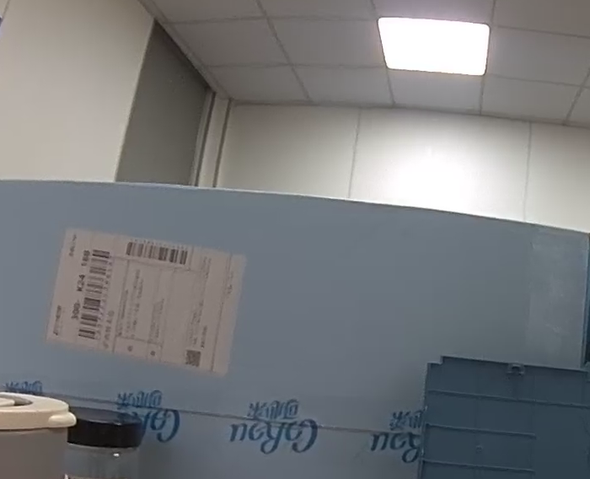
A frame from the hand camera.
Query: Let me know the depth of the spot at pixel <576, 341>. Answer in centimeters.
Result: 35.4 cm
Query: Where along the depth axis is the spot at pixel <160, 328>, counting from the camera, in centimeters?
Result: 38.6 cm
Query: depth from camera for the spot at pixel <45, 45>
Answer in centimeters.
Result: 253.3 cm
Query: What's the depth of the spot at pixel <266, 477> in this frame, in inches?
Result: 14.3 in
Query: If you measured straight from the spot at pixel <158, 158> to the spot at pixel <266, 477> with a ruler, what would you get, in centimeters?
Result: 355.4 cm
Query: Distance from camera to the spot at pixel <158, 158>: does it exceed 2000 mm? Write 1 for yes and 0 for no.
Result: 1
